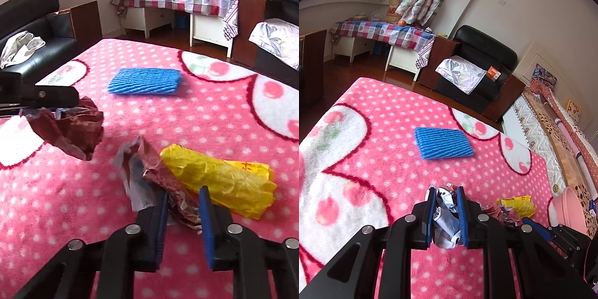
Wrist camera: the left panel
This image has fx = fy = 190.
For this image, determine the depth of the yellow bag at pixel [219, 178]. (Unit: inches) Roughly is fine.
approx. 5 in
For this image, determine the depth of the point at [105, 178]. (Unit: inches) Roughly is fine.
approx. 7 in
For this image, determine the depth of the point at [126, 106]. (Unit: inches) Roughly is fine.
approx. 9 in
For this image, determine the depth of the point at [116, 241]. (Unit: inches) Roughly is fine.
approx. 3 in
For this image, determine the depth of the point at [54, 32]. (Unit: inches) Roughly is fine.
approx. 40 in
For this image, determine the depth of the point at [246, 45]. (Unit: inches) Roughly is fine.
approx. 41 in
